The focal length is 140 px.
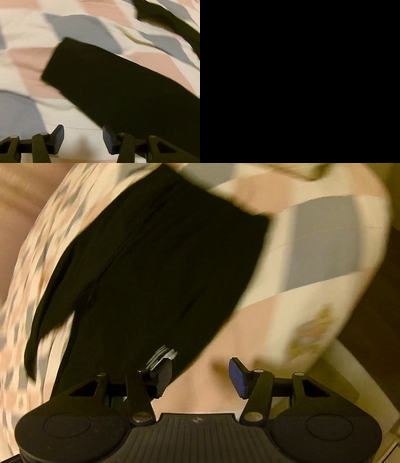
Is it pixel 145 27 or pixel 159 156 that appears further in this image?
pixel 145 27

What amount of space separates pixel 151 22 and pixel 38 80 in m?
0.37

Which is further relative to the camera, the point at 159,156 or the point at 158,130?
the point at 158,130

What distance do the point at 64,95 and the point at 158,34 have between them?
334 mm

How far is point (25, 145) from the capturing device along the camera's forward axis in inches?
3.09

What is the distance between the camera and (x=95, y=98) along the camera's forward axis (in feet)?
0.87

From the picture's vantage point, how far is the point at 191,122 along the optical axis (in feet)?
0.91

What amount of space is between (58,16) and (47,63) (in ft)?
0.45

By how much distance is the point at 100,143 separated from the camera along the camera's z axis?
0.24m

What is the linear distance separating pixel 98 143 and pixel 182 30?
1.550 ft

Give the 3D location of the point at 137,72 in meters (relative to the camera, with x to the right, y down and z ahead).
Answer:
(0.083, -0.021, 0.299)

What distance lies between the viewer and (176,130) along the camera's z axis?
0.27 meters

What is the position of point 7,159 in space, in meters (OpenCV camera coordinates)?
(-0.048, 0.041, 0.052)

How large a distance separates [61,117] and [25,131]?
0.247 feet

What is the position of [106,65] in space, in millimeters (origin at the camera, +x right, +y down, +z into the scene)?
(14, -33, 292)

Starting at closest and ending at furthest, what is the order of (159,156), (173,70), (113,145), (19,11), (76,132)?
(159,156) < (113,145) < (76,132) < (19,11) < (173,70)

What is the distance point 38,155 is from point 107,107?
203 millimetres

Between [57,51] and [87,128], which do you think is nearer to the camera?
[87,128]

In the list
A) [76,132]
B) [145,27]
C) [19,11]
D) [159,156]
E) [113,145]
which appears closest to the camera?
[159,156]

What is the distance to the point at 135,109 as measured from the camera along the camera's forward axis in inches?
10.57

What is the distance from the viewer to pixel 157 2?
0.47m

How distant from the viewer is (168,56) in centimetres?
35.1

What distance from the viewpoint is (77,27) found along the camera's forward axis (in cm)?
31.7
